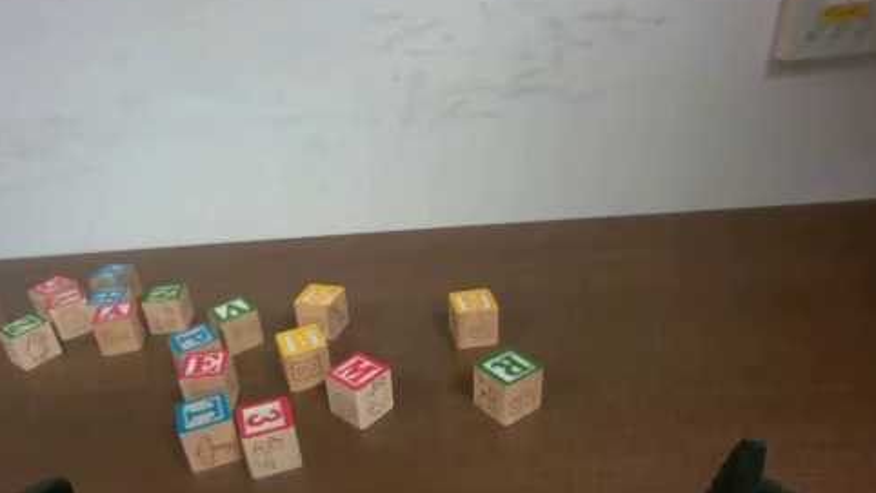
The z-distance from the camera to the block seen at (x=509, y=373) is three hundred forty-six millimetres.
The Euclidean distance from the block seen at (x=509, y=373) to the wooden cube seen at (x=268, y=433) measures one hundred forty-three millimetres.
The real-world width of the wooden cube seen at (x=268, y=433) is close to thirty millimetres.
The physical width of the block seen at (x=509, y=373) comes out to thirty-eight millimetres.
Looking through the camera, the wooden cube seen at (x=268, y=433) is about three hundred twenty-seven millimetres away.
